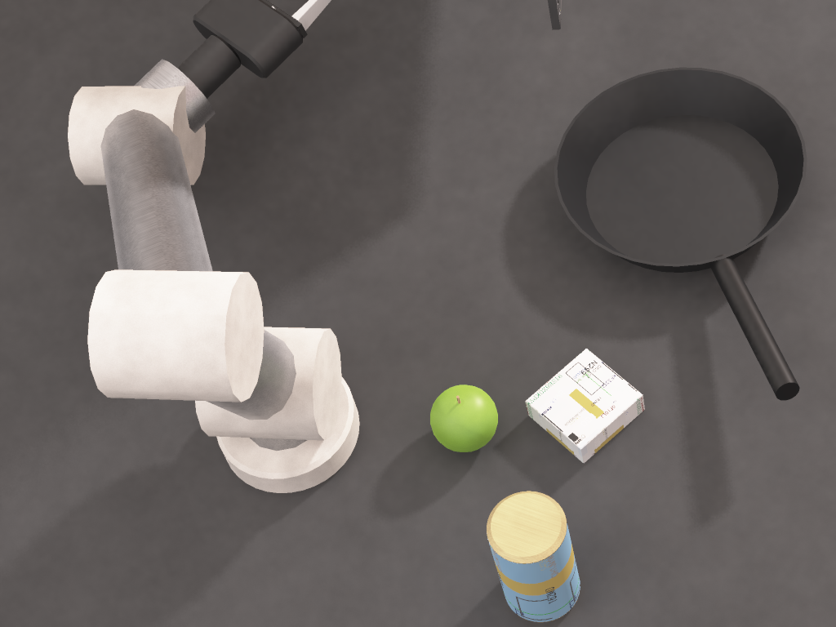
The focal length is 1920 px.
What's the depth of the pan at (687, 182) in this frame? approx. 1.87 m
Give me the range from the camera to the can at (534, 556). approx. 1.55 m
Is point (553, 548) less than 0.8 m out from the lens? no
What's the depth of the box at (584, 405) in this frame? approx. 1.73 m
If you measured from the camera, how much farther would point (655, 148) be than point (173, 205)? approx. 0.27 m
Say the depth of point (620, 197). approx. 1.88 m
